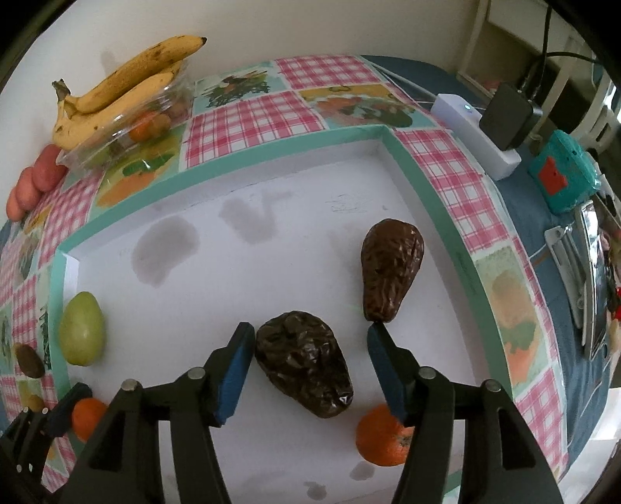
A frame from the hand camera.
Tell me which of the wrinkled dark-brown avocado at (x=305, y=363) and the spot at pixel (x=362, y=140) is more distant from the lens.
the spot at pixel (x=362, y=140)
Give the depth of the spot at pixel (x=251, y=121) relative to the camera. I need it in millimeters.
192 millimeters
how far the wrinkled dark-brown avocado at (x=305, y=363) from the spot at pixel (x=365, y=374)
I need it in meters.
0.045 meters
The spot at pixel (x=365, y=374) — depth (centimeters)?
11.8 centimeters
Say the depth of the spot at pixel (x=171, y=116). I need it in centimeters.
18.8 centimeters
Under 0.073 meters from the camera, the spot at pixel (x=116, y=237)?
nope
